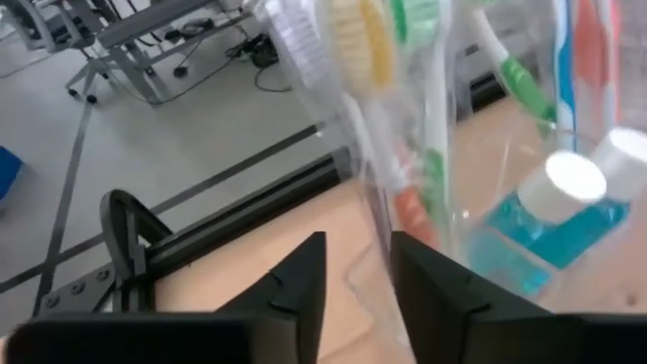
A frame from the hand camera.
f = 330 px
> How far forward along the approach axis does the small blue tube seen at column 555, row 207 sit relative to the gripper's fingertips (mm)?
17 millimetres
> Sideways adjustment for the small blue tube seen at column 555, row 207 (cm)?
8 centimetres right
